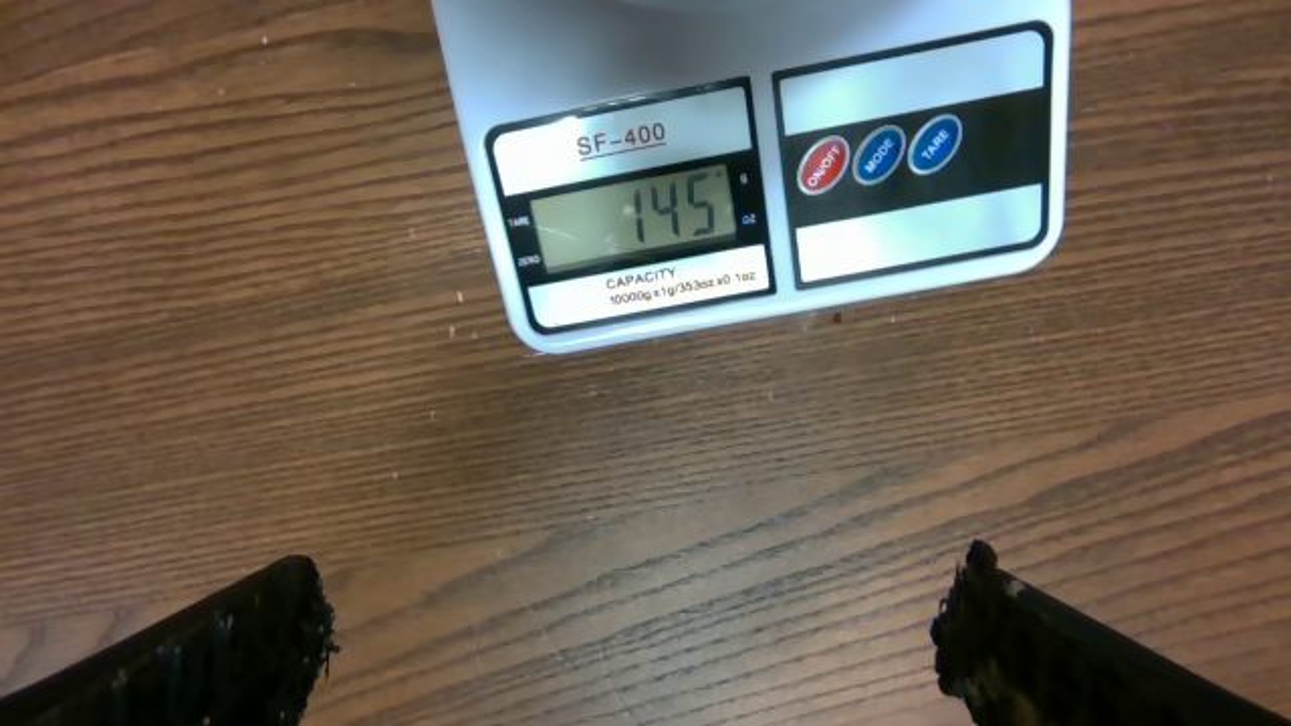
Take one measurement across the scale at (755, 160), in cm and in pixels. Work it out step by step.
True size ≈ 15.4 cm
Edges: (473, 176), (1064, 176)
Size in the image = 1064 - 473 = 591 px
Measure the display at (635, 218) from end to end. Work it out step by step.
True size ≈ 5.2 cm
Edges: (538, 237), (730, 200)
Size in the image = √((730 - 538)² + (237 - 200)²) = 196 px
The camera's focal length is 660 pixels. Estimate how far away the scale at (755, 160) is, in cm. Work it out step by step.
Depth = focal length × true size / size in the image = 660 × 15.4 / 591 = 17.2 cm
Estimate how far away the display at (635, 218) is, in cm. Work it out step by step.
Depth = focal length × true size / size in the image = 660 × 5.2 / 196 = 17.5 cm
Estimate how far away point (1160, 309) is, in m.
0.194
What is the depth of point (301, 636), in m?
0.090
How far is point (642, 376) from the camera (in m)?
0.201
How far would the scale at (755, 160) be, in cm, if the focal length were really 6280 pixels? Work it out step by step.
Depth = focal length × true size / size in the image = 6280 × 15.4 / 591 = 163.6 cm
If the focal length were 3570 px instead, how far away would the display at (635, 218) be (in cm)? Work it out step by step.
Depth = focal length × true size / size in the image = 3570 × 5.2 / 196 = 94.7 cm
